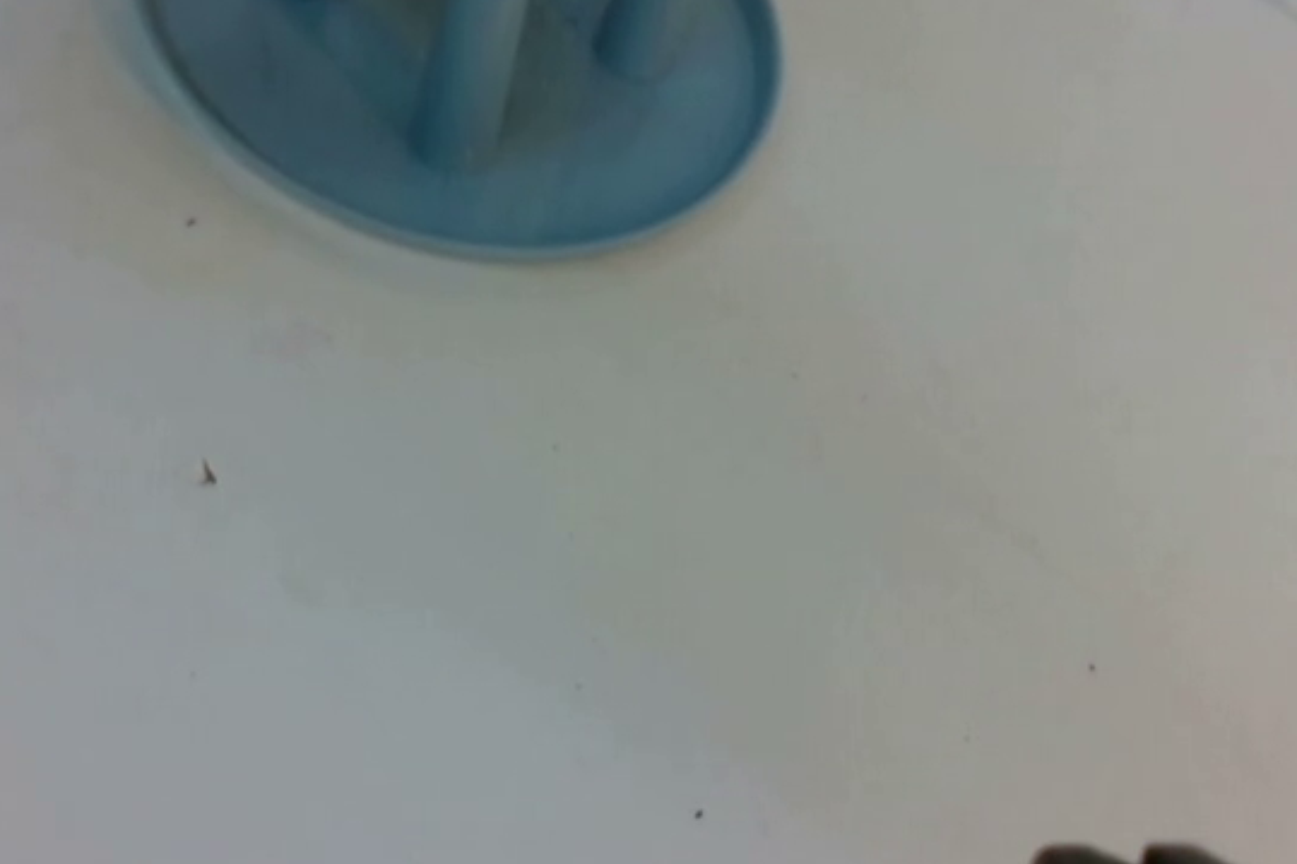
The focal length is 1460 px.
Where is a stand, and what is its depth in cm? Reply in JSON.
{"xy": [508, 162], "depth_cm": 40.6}
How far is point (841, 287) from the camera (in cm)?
42.0
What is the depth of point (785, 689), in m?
0.358
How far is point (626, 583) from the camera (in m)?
0.360
